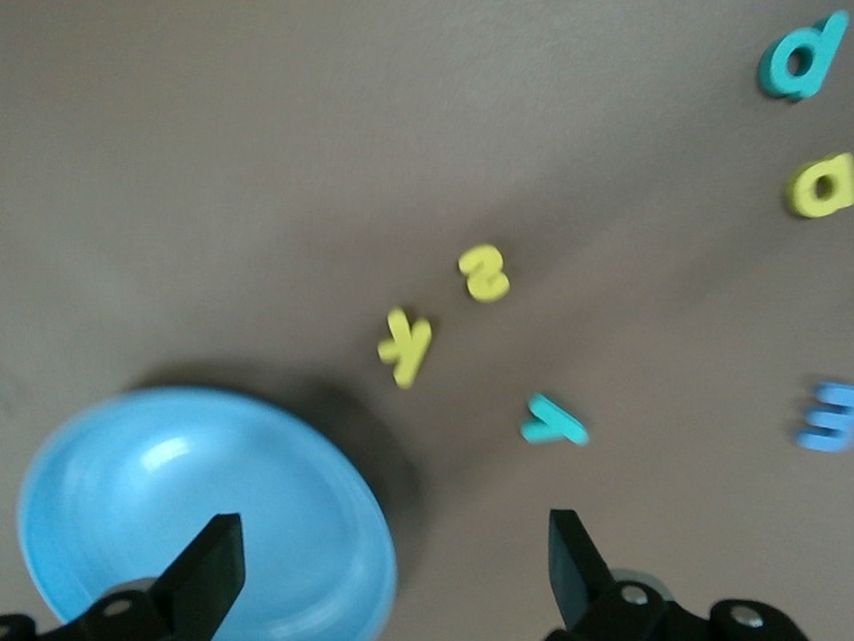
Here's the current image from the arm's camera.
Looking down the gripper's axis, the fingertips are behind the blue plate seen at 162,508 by 116 millimetres.
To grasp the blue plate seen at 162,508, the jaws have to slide left.
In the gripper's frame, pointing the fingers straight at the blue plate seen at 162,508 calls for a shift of 139 millimetres to the left and 49 millimetres down.
